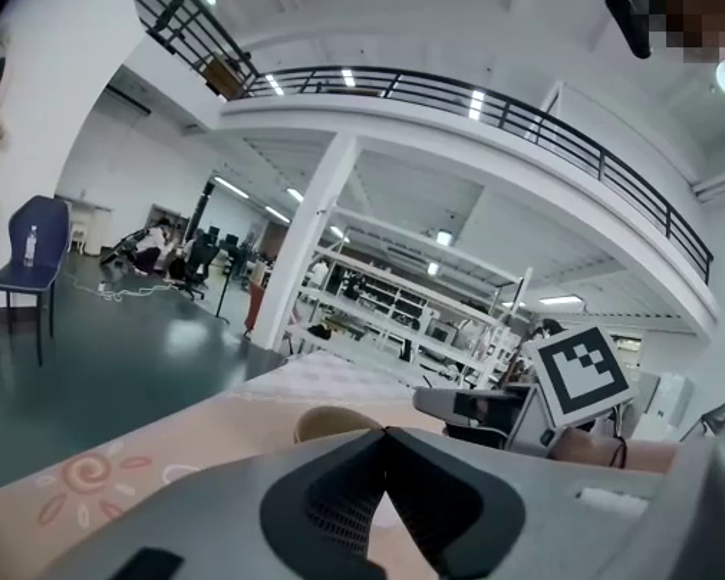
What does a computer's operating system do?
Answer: It manages the computer's hardware and lets other programs run on it.
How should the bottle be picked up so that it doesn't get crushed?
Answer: Grip it gently around the middle.
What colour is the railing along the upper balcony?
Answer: The balcony railing is black.
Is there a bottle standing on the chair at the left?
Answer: Yes, there is.
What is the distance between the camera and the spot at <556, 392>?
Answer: 0.10m
